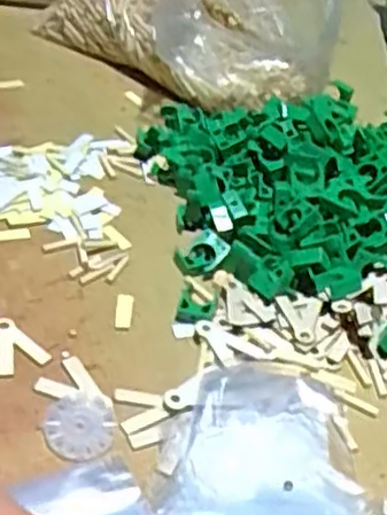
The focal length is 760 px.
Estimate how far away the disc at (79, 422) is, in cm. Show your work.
Opposite edges: (41, 427), (116, 427)
True size ≈ 4.2 cm
Size in the image = 116 − 41 = 75 px
Distance = focal length × true size / size in the image = 760 × 4.2 / 75 = 42.6 cm
